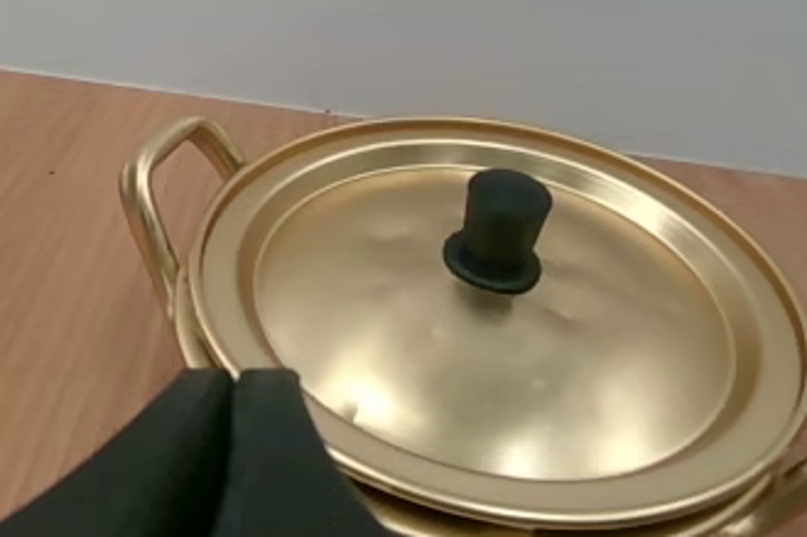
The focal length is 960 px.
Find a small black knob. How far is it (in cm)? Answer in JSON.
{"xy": [489, 256], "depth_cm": 24.5}
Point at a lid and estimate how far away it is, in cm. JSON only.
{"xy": [538, 344], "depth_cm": 23.7}
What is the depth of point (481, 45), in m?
0.48
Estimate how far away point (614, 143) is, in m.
0.50
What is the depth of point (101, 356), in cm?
32.4
